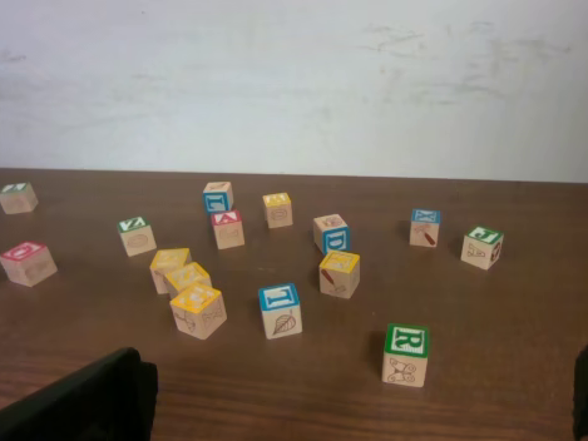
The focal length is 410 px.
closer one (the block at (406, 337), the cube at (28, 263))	block
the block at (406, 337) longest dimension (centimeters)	4.2
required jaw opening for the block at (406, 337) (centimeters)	2.9
